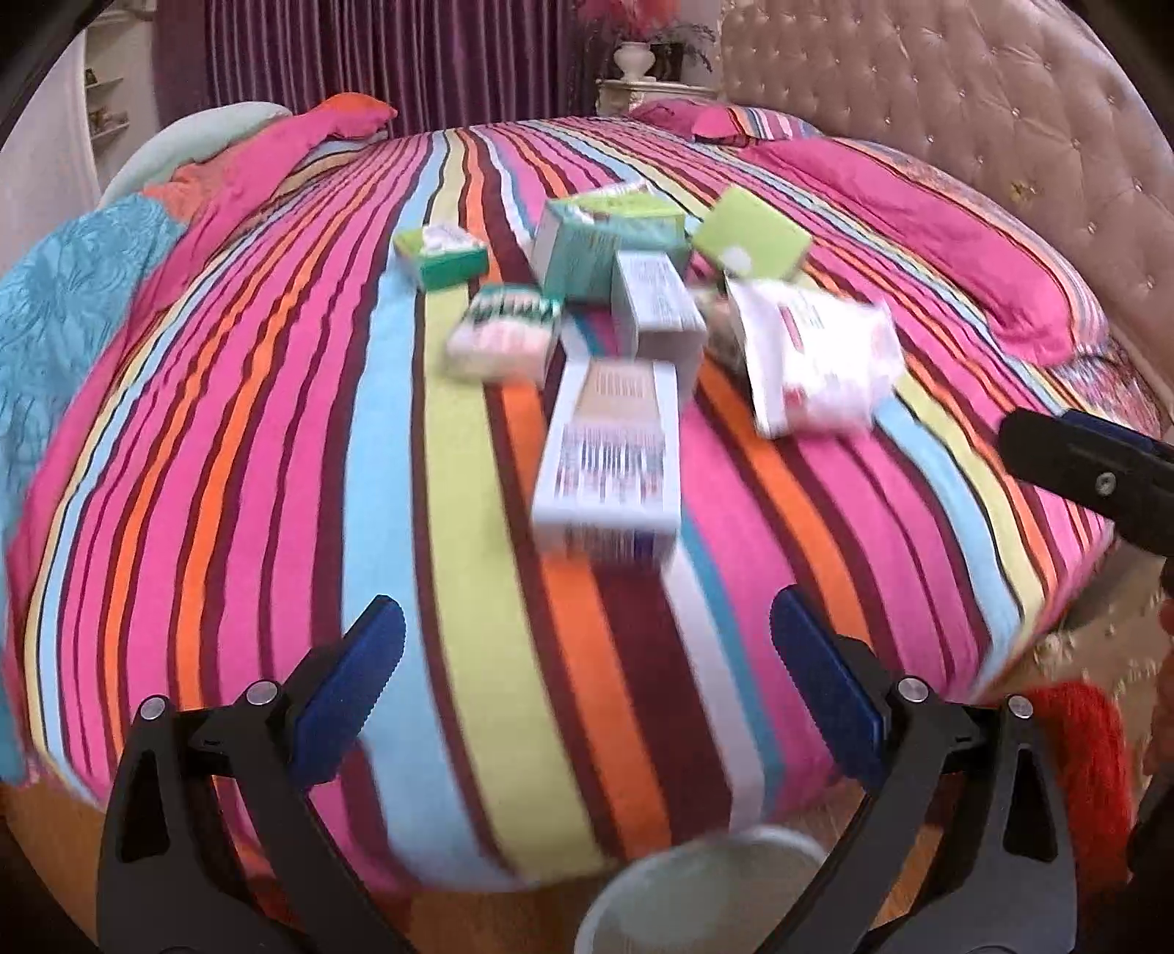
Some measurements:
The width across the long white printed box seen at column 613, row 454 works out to forty-six millimetres.
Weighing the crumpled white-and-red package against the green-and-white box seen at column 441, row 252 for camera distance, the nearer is the crumpled white-and-red package.
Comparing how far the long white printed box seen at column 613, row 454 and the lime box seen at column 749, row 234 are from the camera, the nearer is the long white printed box.
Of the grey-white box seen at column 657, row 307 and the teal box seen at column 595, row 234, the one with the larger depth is the teal box.
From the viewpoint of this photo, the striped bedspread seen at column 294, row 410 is two hundred nine millimetres away.
